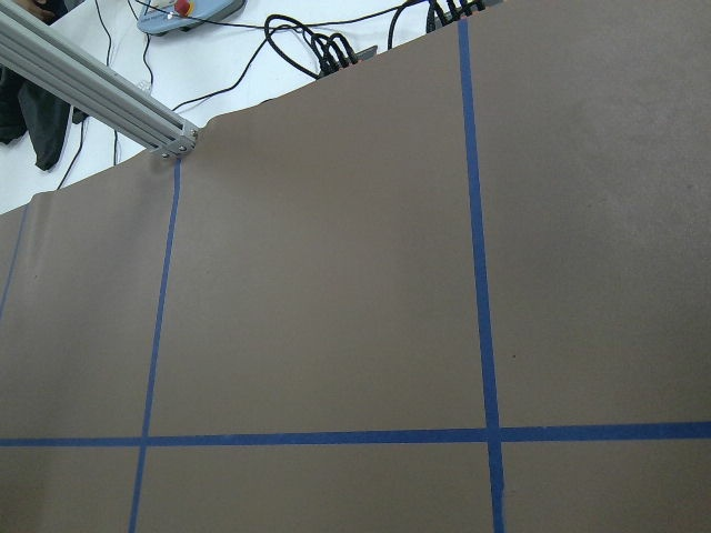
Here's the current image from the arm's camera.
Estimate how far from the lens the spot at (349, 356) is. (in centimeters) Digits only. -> 46.7
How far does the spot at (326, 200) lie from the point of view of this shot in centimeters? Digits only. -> 53.8
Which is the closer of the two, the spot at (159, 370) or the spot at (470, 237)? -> spot at (470, 237)
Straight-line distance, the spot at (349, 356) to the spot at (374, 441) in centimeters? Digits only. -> 7.7
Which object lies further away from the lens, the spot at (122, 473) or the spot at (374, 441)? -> spot at (122, 473)
